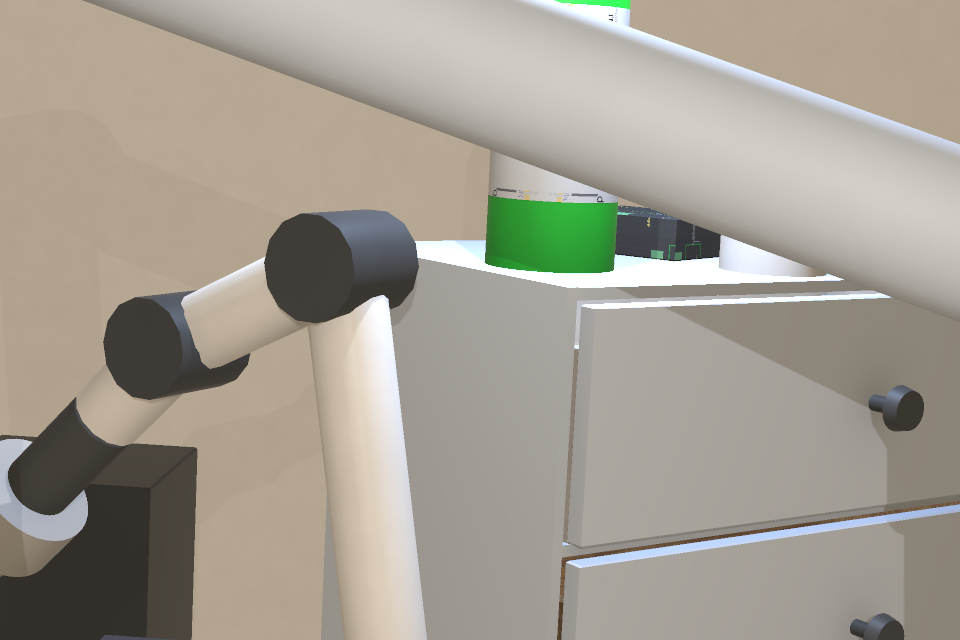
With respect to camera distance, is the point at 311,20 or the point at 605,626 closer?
the point at 311,20

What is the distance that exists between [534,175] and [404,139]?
9.672ft

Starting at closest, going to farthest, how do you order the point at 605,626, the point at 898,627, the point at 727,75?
the point at 727,75 → the point at 605,626 → the point at 898,627

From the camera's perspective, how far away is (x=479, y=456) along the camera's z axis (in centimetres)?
97.4

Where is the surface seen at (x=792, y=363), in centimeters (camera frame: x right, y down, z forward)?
(17.9, 2.5, 99.0)

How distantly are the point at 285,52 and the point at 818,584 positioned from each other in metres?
0.536

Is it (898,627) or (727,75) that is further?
(898,627)

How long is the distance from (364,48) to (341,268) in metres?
0.252

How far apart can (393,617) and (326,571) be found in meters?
0.231

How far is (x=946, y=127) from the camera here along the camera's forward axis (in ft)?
13.463

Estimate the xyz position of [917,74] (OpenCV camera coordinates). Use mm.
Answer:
(1030, -578, 4073)

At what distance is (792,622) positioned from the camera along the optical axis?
1020mm

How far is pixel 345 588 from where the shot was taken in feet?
2.962

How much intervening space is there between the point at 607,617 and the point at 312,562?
3.121 metres

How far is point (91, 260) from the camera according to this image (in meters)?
3.819

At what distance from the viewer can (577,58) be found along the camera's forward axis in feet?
2.045

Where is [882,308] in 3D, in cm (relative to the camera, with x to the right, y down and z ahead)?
(23.9, -0.7, 102.8)

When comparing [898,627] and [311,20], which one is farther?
[898,627]

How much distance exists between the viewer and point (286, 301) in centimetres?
89.2

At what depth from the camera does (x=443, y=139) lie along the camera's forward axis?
12.829 ft

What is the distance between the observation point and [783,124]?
2.022ft

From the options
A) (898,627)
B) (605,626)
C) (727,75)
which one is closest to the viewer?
(727,75)

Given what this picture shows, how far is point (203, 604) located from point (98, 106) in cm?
115.2
